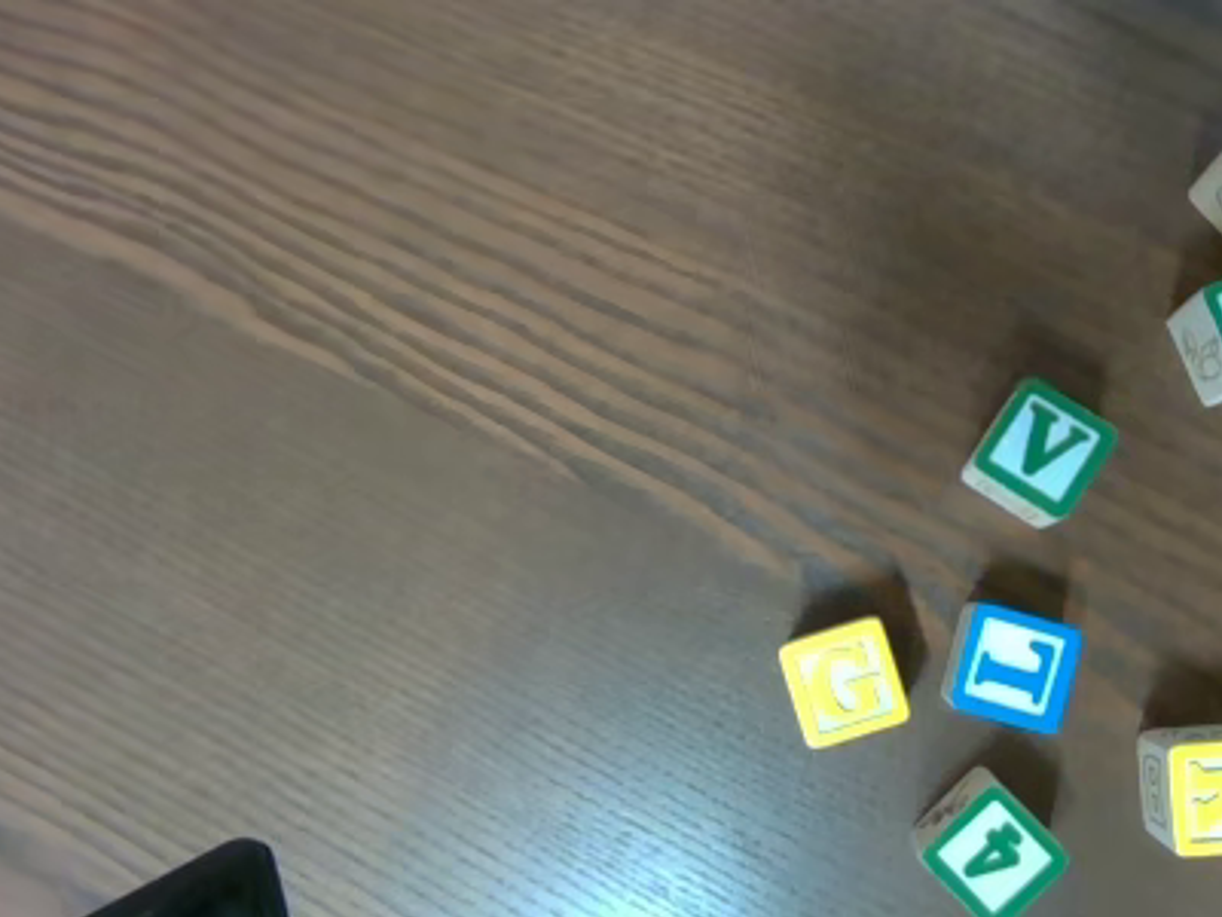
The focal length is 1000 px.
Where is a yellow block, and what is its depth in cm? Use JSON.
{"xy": [838, 661], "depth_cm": 27.6}
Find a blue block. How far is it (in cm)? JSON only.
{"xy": [1012, 661], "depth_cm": 27.1}
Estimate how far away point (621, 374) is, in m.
0.316
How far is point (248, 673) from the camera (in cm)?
32.3
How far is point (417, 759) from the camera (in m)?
0.316
